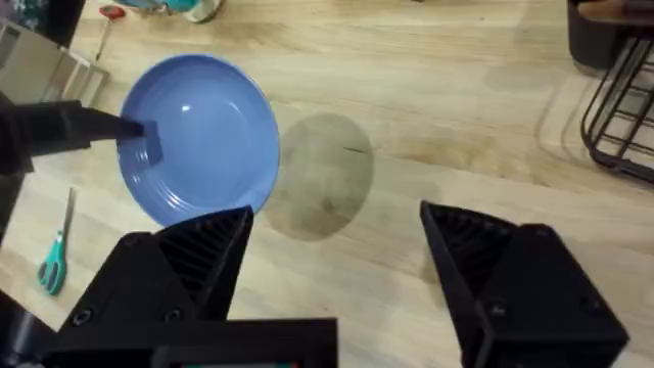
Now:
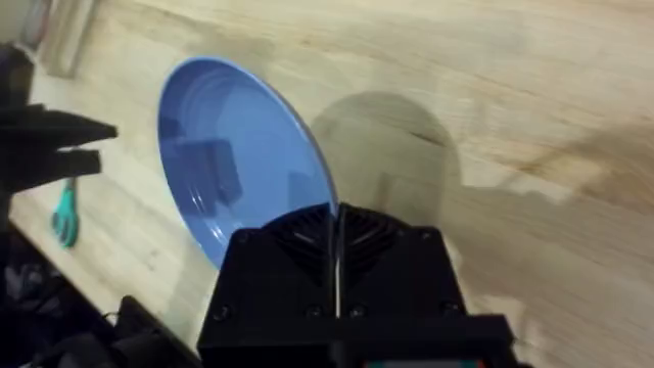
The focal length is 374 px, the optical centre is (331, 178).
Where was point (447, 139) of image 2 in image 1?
[369, 148]
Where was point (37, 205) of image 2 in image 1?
[24, 262]
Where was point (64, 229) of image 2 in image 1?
[52, 277]
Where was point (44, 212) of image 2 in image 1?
[31, 266]
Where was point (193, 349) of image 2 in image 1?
hidden
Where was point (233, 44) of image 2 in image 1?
hidden
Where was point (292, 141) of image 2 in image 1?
[262, 119]
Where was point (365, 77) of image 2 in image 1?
[312, 116]
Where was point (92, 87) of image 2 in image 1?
[93, 151]
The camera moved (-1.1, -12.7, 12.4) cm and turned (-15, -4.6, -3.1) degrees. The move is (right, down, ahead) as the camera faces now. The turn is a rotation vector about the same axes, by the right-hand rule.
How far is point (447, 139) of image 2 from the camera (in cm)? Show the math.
Same point in image 1: (369, 148)
Lens distortion: small
With the camera's turn undone = (369, 148) rotated by (15, 4.6, 3.1) degrees = (407, 47)
Parallax in y = 47 − 139 = -92 px
Pixels from centre = 47 − 178 = -131 px
Depth = (focal length × move down − pixels from centre × move ahead) / parallax = (374 × (-12.7) − (-131) × 12.4) / (-92) = (-4749.8 − (-1624.4)) / (-92) = -3125.4 / (-92) = 34.0 cm
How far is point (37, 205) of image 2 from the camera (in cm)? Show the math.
Same point in image 1: (24, 262)
Lens distortion: small
With the camera's turn undone = (24, 262) rotated by (15, 4.6, 3.1) degrees = (75, 146)
Parallax in y = 146 − 205 = -59 px
Pixels from centre = 146 − 178 = -32 px
Depth = (focal length × move down − pixels from centre × move ahead) / parallax = (374 × (-12.7) − (-32) × 12.4) / (-59) = (-4749.8 − (-396.8)) / (-59) = -4353 / (-59) = 73.8 cm
